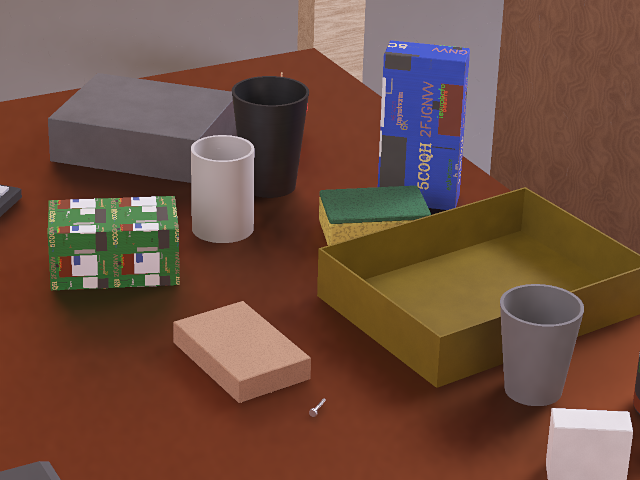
**Tell me: the box at (588, 445) or point (171, 116), which is nearer the camera?**
The nearer one is the box at (588, 445).

**Say the depth of the mug at (222, 188). A rough figure will do.**
It's about 1.7 meters away.

**What's the depth to the cup at (272, 129)? A rough figure will do.**
The depth is 1.8 meters.

**How much distance separates the camera from point (135, 212)? A rough figure will do.**
Depth: 1.6 meters.

**please estimate depth for point (515, 378)
A rough figure will do.**
That's 1.5 meters.

